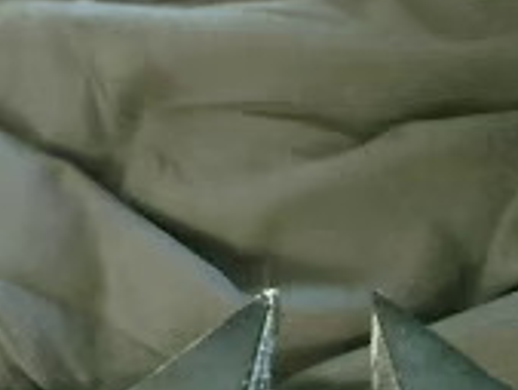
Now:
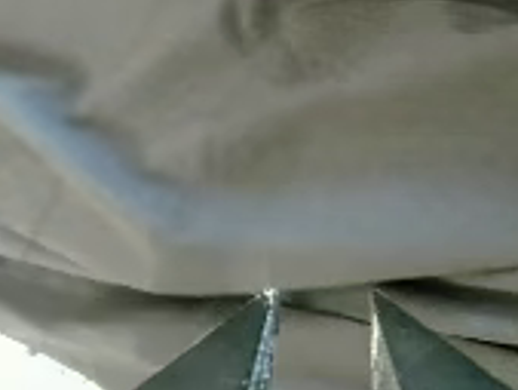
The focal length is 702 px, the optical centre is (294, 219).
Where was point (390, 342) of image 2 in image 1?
on the gripper
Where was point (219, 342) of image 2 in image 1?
on the gripper
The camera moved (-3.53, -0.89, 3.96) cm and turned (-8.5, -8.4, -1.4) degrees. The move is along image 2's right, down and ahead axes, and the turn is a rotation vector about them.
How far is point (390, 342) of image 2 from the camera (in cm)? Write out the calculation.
Match in image 1: it moves with the camera, so can't triangulate
Depth by eye ≈ 13.9 cm
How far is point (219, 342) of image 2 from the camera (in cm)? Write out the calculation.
Match in image 1: it moves with the camera, so can't triangulate
Depth by eye ≈ 13.5 cm
